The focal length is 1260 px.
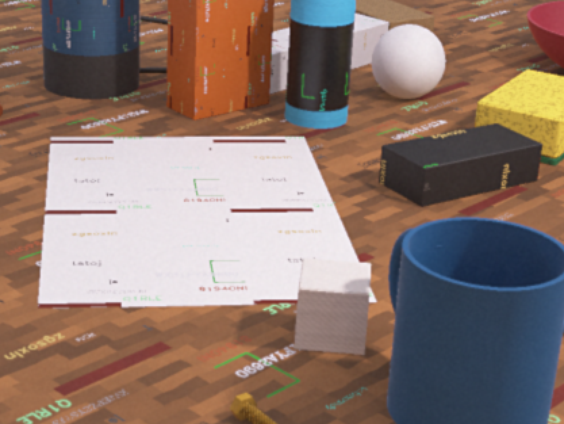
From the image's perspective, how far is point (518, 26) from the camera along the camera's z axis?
56.06 inches

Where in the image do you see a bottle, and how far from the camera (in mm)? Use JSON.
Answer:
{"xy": [321, 41], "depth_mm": 1054}

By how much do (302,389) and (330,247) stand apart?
18.7 centimetres

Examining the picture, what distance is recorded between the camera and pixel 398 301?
65.6cm

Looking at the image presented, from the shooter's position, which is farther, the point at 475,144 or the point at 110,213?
the point at 475,144

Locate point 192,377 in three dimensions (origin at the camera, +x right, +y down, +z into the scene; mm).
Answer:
(-50, 92, 700)

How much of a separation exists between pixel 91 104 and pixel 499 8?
58.6cm

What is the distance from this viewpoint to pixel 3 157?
3.240 ft

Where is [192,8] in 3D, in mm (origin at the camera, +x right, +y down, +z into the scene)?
(-74, -168, 1053)

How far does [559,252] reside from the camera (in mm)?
659

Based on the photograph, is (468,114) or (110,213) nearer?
(110,213)

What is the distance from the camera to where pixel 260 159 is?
101.1cm

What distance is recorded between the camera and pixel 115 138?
3.404 ft

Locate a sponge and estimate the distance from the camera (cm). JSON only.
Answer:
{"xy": [545, 111], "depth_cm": 102.8}

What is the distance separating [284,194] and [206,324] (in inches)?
8.35

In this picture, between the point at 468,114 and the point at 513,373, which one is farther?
the point at 468,114

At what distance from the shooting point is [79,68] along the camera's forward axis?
1.114m

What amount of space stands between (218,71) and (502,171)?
26.6cm

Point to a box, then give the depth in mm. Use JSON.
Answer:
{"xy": [459, 164], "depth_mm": 942}

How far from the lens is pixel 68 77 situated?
1120 mm
